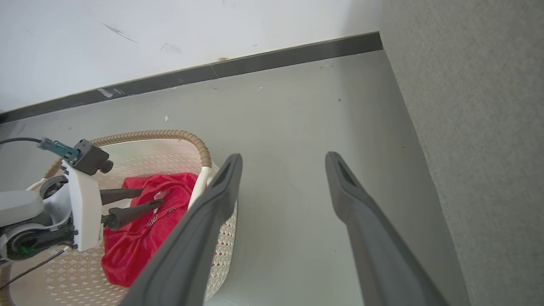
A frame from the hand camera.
Query: Looking at this photo, what's the depth of the point at (363, 15)? I need it in metres. Format: JSON
Result: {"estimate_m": 0.390}
Query: Is the point at (491, 86) or the white wall at (169, 34) the nearer one? Format: JSON
Result: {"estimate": "point at (491, 86)"}
Query: i need the depth for the point at (215, 73)
I need it in metres. Format: JSON
Result: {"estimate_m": 0.530}
Query: What's the straight distance from the point at (230, 287) over to the white wall at (169, 34)? I need it in metres. Format: JSON
Result: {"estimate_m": 0.494}
Query: What distance separates the dark baseboard at (297, 53) from the camera? I need it in metres. Format: JSON
Result: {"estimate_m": 0.472}
Query: what depth is the point at (268, 289) at
I need it in metres. Format: JSON
Result: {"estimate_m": 0.302}
